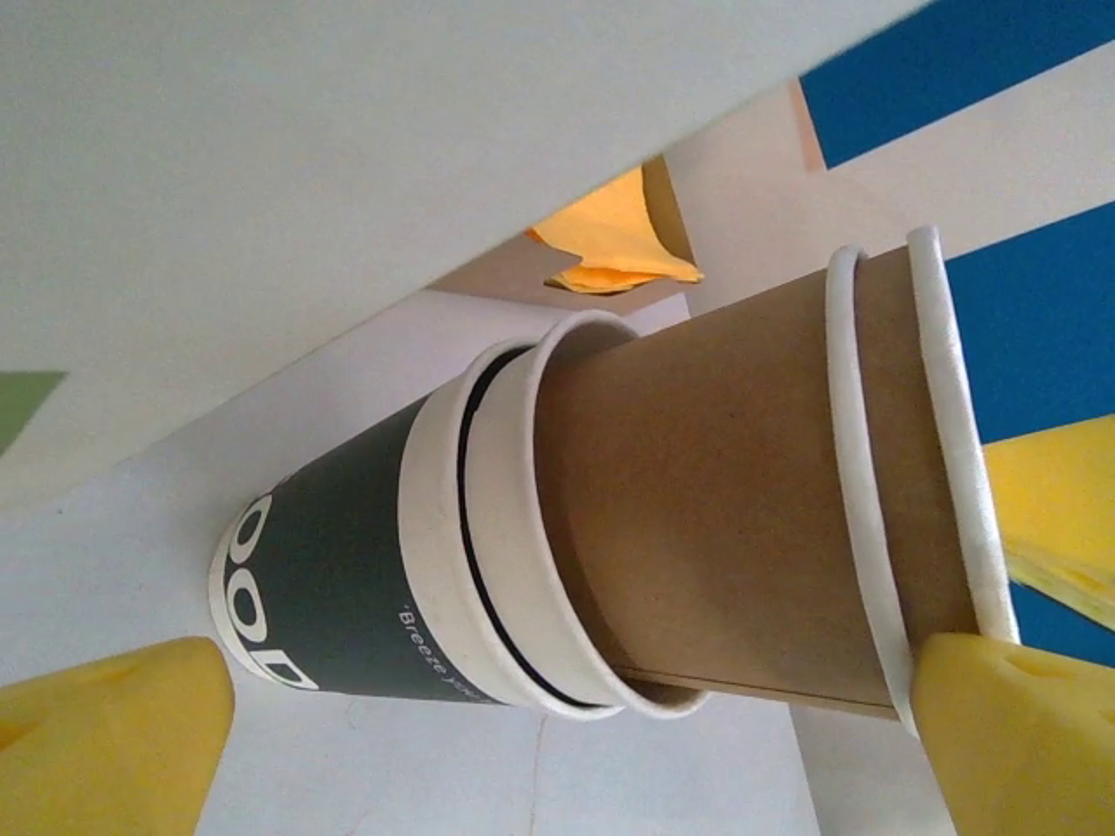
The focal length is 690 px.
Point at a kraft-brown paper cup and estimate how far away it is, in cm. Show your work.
Pixel: (709, 488)
Opposite edges: (727, 309), (806, 702)
Apparent size = √((806 − 727)² + (702 − 309)²) = 401 px
Actual size ≈ 6.8 cm
Depth = focal length × actual size / apparent size = 690 × 6.8 / 401 = 11.7 cm
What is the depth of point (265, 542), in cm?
16.6
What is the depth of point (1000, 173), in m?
0.515
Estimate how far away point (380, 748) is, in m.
0.223
